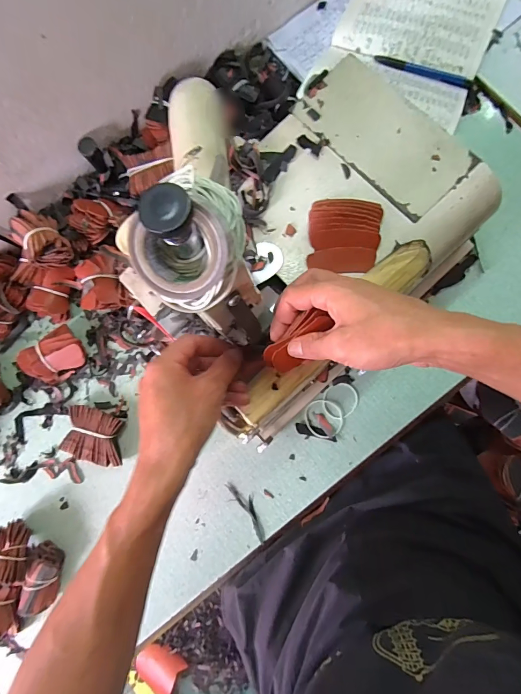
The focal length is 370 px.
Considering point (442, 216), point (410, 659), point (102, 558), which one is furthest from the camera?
point (442, 216)

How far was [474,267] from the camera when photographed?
19.41 inches

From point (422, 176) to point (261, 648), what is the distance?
21.17 inches

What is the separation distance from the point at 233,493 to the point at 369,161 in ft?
1.40

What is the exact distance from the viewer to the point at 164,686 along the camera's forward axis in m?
1.11

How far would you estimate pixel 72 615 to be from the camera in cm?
24.1

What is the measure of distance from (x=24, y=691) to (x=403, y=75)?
29.10 inches

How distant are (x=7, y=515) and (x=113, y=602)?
36.1 centimetres

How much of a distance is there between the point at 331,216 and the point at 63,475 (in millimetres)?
483

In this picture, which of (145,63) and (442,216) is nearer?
(442,216)

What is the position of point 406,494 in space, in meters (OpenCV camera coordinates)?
(0.181, 0.184, 0.457)

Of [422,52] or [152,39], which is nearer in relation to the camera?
[152,39]

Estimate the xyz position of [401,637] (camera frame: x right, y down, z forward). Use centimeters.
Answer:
(11.5, 23.7, 29.9)

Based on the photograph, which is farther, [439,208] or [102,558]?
[439,208]

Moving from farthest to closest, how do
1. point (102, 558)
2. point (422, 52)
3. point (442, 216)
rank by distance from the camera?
point (422, 52)
point (442, 216)
point (102, 558)

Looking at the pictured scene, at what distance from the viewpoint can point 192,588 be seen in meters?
0.48

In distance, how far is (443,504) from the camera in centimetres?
45.3

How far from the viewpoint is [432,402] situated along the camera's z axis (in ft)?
1.57

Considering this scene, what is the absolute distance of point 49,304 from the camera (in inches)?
20.29

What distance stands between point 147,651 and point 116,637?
1182 mm

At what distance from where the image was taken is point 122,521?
0.26 meters

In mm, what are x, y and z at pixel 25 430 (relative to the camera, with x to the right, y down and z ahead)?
(-336, 119, 526)

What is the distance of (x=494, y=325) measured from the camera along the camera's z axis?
241mm
